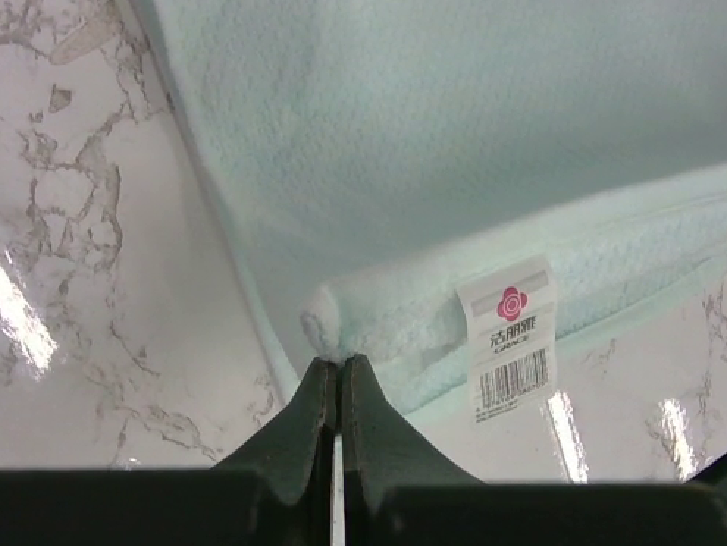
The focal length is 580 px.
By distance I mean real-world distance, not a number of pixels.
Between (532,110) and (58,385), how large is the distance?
205 mm

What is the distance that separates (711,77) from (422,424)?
0.698 ft

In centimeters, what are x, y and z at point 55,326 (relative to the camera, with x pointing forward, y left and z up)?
(18.2, 10.0, -1.7)

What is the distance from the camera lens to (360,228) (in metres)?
0.214

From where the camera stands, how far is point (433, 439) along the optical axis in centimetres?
24.5

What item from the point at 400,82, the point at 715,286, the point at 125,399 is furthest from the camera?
the point at 715,286

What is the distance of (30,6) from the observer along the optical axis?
0.169 metres

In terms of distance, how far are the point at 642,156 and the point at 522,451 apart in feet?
0.479

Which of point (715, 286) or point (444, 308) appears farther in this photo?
point (715, 286)

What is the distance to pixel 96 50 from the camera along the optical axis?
6.96 inches

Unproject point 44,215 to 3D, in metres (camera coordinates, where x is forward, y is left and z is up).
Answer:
(0.177, 0.100, 0.018)

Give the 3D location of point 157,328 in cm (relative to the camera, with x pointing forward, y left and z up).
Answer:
(19.5, 7.1, -1.9)

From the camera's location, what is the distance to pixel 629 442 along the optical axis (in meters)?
0.293

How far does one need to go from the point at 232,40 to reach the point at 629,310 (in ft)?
0.703

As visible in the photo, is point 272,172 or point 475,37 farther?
point 475,37

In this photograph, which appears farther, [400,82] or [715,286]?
[715,286]

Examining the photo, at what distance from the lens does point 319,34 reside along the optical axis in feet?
0.664

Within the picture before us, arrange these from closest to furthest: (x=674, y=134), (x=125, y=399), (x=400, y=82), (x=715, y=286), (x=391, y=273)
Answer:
(x=391, y=273)
(x=125, y=399)
(x=400, y=82)
(x=674, y=134)
(x=715, y=286)

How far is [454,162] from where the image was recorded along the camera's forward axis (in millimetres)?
226

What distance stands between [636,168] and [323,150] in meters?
0.150

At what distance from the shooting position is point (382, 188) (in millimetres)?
216

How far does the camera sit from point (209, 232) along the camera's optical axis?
0.647 feet
